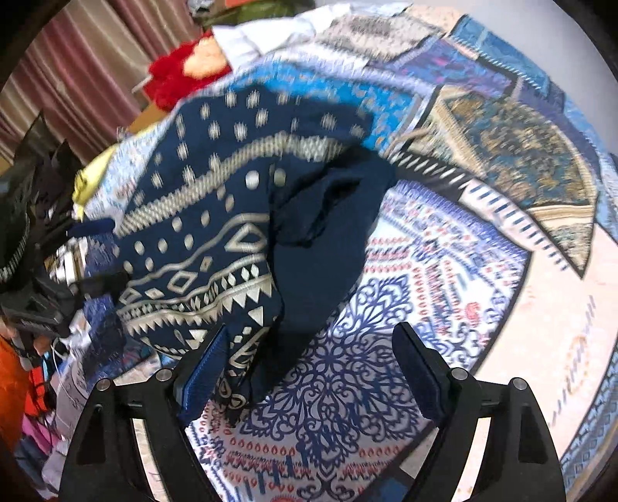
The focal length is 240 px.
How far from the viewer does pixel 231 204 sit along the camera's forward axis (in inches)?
4.78

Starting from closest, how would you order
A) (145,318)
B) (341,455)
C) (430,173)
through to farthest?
(341,455) → (145,318) → (430,173)

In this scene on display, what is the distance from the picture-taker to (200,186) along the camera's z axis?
0.137 m

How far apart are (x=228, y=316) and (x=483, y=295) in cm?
15.3

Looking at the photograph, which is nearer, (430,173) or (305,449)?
(305,449)

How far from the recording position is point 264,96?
142mm

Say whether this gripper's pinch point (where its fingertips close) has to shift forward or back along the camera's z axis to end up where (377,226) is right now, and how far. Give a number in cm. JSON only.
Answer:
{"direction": "forward", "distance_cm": 4.2}

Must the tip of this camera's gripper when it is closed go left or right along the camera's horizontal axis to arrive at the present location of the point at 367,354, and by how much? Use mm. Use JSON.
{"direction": "right", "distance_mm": 31}

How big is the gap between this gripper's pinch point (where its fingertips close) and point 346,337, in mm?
21

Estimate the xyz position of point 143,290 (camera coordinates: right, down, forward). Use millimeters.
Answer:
(-113, 20, 130)

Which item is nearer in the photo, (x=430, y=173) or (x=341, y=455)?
(x=341, y=455)

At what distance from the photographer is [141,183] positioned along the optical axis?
144 mm

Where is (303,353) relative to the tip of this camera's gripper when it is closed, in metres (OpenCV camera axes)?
(-0.005, 0.017, 0.001)

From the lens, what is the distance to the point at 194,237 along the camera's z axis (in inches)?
5.18

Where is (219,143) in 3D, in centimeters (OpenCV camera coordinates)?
(-6.3, -8.0, 14.1)

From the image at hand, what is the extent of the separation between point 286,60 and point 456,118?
28.3 cm

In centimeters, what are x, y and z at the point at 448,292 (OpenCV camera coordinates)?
(8.6, 2.0, 13.1)

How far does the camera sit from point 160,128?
0.827 feet

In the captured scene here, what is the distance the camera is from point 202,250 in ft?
0.415

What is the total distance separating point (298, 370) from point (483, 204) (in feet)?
0.604

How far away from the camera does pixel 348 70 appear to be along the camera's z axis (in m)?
0.257

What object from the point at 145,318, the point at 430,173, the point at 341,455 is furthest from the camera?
the point at 430,173

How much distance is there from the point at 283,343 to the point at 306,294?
1.16 inches

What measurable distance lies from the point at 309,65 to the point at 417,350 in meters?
0.388

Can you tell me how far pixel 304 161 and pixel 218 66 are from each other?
0.430m

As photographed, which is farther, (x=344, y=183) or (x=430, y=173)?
(x=430, y=173)

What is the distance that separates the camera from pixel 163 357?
167 mm
